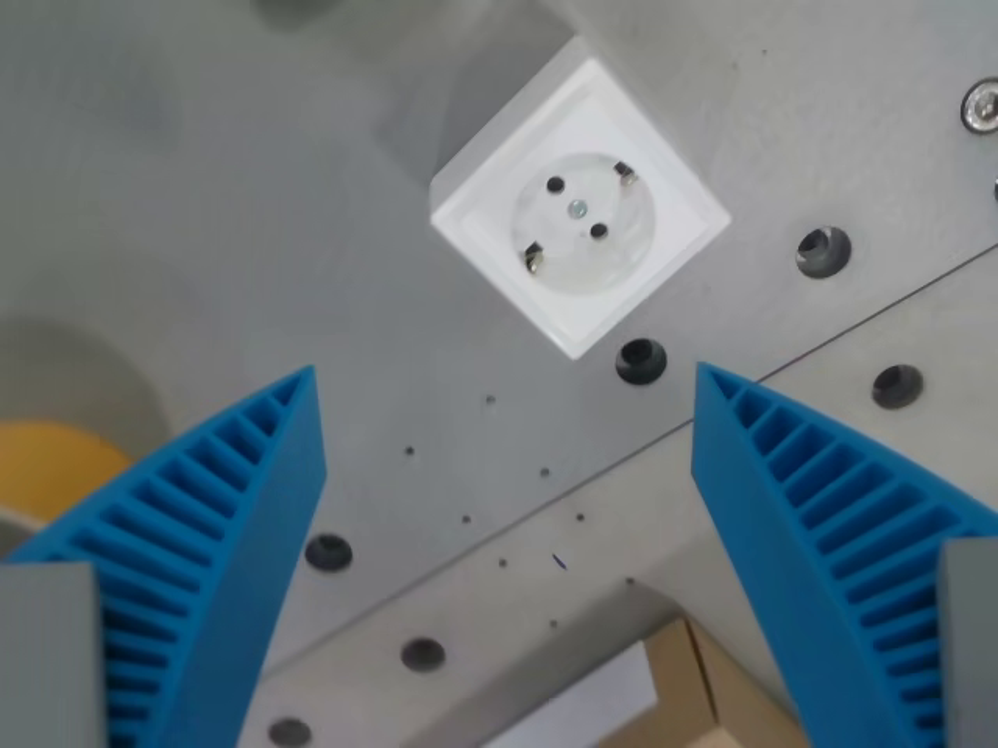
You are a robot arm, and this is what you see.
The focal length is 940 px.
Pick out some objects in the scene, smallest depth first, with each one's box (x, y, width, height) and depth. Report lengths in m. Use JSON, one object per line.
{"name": "white power socket", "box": [430, 37, 300, 321], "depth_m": 0.276}
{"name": "silver screw", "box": [568, 199, 20, 21], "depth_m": 0.277}
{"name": "yellow round object", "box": [0, 421, 131, 104], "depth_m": 0.314}
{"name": "cardboard box", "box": [599, 619, 209, 129], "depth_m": 0.337}

